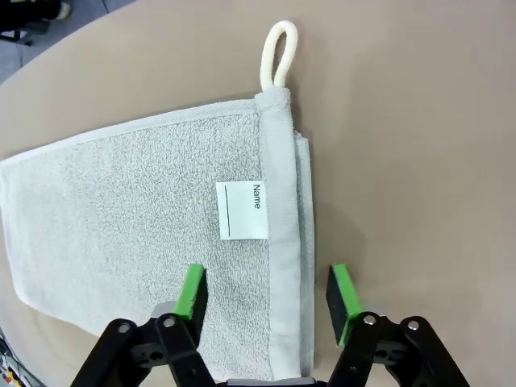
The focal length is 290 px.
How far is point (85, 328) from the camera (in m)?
0.263
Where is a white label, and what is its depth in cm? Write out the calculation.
Position in the image: (243, 199)
Edge pixels: (240, 181), (244, 238)
Apparent span = √((244 - 240)² + (238 - 181)²) = 57 px
True span ≈ 3.2 cm
Distance from the camera = focal length × true span / apparent span = 290 × 3.2 / 57 = 16.3 cm
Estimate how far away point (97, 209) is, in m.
0.199
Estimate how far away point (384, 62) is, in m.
0.116
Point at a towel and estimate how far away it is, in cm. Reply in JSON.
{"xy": [110, 210], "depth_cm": 19.4}
